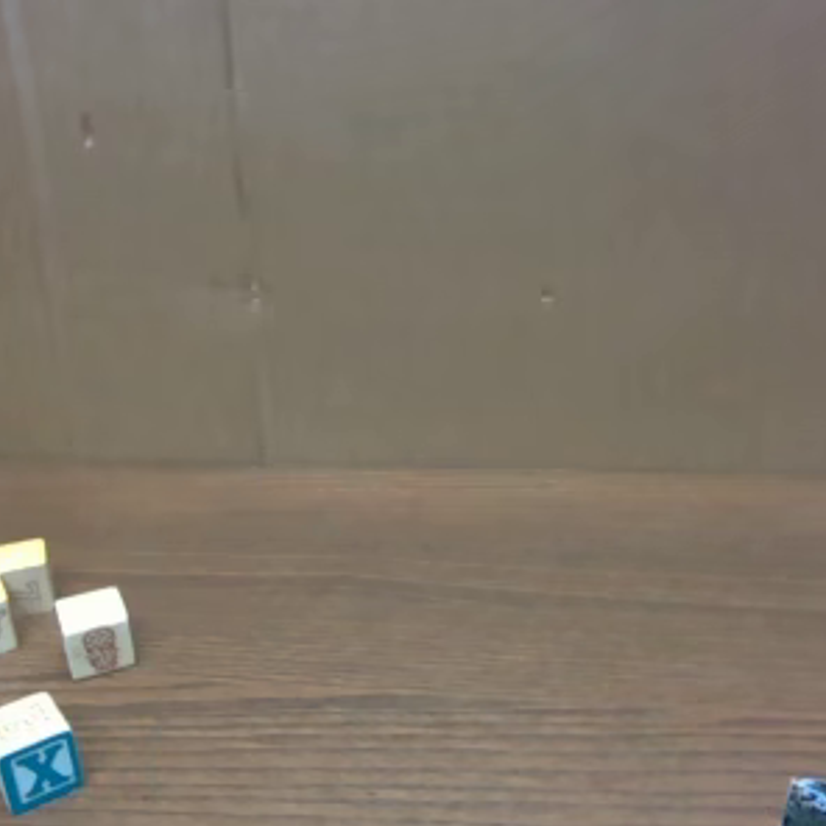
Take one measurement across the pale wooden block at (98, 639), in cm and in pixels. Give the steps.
True size ≈ 3.7 cm
Edges: (87, 595), (106, 671)
Apparent size = √((106 − 87)² + (671 − 595)²) = 78 px
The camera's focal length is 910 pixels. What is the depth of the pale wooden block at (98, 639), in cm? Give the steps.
Depth = focal length × true size ÷ apparent size = 910 × 3.7 ÷ 78 = 43.2 cm
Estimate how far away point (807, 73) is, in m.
0.50
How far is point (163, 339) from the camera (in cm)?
63.7
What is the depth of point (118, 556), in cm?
54.4
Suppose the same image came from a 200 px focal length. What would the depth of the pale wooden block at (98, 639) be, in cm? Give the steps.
Depth = focal length × true size ÷ apparent size = 200 × 3.7 ÷ 78 = 9.5 cm
